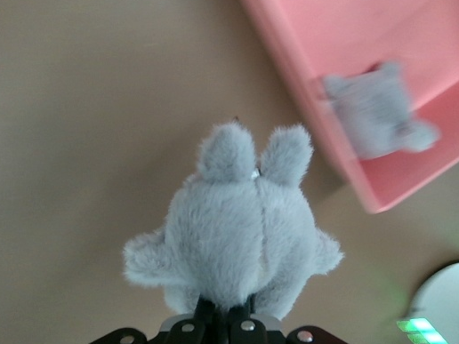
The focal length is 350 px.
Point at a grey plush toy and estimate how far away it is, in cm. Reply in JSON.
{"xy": [239, 237], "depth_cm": 13.0}
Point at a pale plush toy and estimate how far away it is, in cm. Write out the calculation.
Location: (372, 105)
Edge pixels: (343, 128), (409, 96)
Apparent size = √((409 - 343)² + (128 - 96)²) = 73 px
Actual size ≈ 7.4 cm
Distance = focal length · actual size / apparent size = 350 · 7.4 / 73 = 35.5 cm
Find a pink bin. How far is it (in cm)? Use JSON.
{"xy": [451, 18], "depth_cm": 38.3}
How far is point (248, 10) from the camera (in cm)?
32.4
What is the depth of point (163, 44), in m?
0.317
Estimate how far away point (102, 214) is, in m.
0.372
